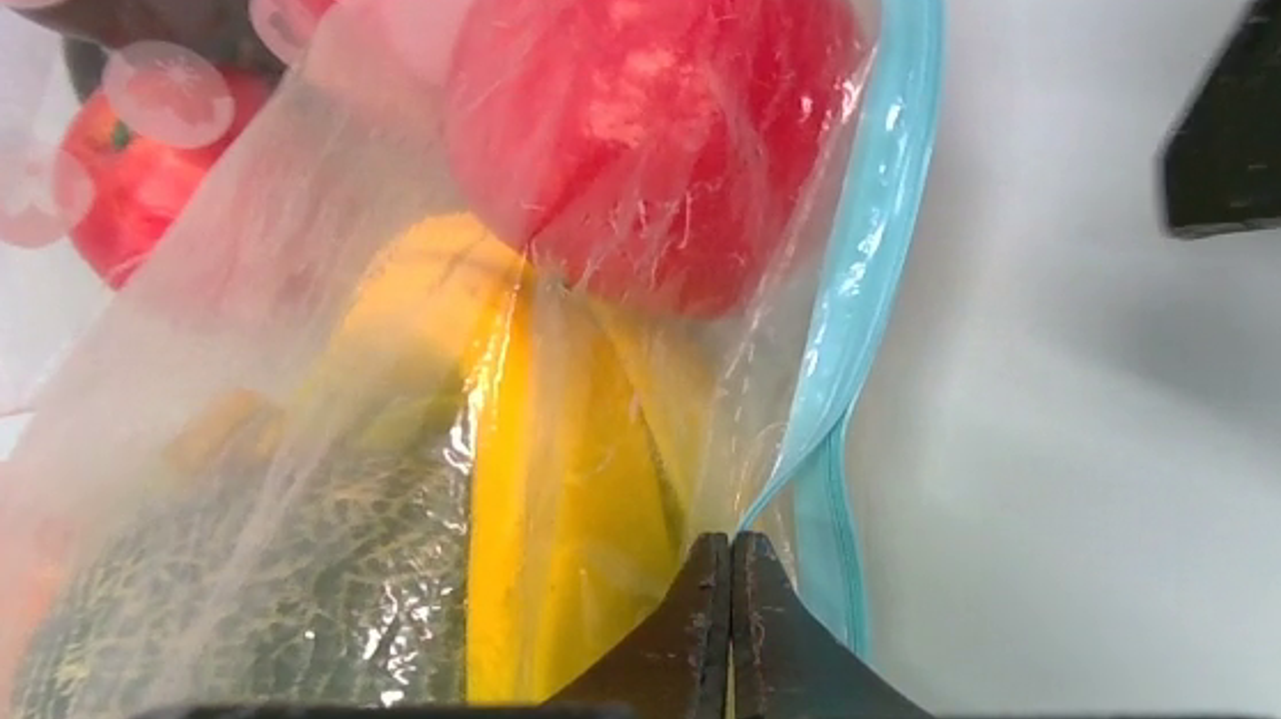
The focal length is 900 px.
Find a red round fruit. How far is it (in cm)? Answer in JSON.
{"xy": [634, 90], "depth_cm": 16.2}
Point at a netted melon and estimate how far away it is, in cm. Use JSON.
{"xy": [230, 605], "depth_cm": 17.4}
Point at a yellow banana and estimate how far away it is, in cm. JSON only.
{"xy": [552, 488], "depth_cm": 16.0}
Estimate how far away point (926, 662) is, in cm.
18.0
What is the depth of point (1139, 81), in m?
0.176
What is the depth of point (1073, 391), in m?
0.175
